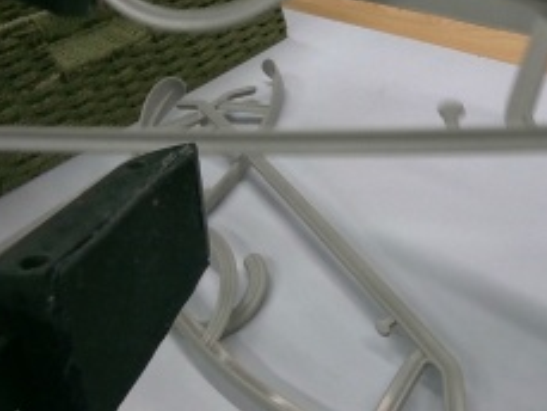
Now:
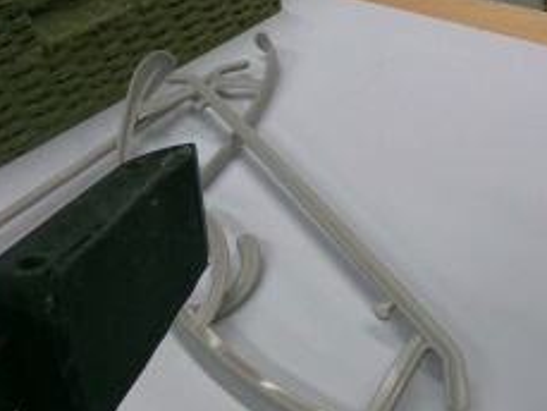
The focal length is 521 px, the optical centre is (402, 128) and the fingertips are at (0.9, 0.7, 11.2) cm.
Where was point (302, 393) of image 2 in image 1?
[308, 407]
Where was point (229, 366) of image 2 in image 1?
[239, 380]
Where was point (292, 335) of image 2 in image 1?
[298, 351]
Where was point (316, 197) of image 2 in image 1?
[320, 217]
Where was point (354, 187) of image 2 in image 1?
[357, 208]
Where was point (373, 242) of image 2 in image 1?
[375, 261]
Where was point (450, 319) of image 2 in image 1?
[449, 333]
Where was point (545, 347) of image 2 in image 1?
[541, 361]
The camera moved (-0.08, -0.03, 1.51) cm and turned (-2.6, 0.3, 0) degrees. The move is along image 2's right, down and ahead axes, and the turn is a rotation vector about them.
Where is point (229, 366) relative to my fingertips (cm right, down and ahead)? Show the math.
Same point in image 1: (239, 380)
Lens distortion: small
With the camera's turn undone = (239, 380) rotated by (2.6, -0.3, 0) degrees = (239, 352)
Shift in y = 352 - 366 = -14 px
Pixels from centre = 352 - 128 = 224 px
Depth = (focal length * move down - pixels from centre * move ahead) / shift = (521 * (-0.03) - 224 * 1.51) / (-14) = (-15.63 - 338.24) / (-14) = -353.87 / (-14) = 25.3 cm
Right of the camera = (x - centre x) * depth / focal length = (229 - 402) * 25.3 / 521 = -8.4 cm
Down from the camera = (y - centre y) * depth / focal length = (366 - 128) * 25.3 / 521 = 11.6 cm
From the fingertips = (right, down, depth) - fingertips = (-8.4, 11.6, 25.3) - (0.9, 0.7, 11.2) = (-9.3, 10.9, 14.1) cm
If I closed now, would that point be between the fingertips? no
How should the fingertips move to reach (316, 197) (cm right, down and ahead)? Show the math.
Same point in image 1: (320, 217)
Lens distortion: small
With the camera's turn undone = (320, 217) rotated by (2.6, -0.3, 0) degrees = (318, 193)
Shift in y = 193 - 197 = -4 px, too small to triangulate
Depth: about 33.1 cm
Right of the camera = (x - centre x) * depth / focal length = (316 - 402) * 33.1 / 521 = -5.5 cm
Down from the camera = (y - centre y) * depth / focal length = (197 - 128) * 33.1 / 521 = 4.4 cm
From the fingertips = (right, down, depth) - fingertips = (-5.5, 4.4, 33.1) - (0.9, 0.7, 11.2) = (-6.4, 3.7, 21.9) cm
If I closed now, would that point be between the fingertips? no
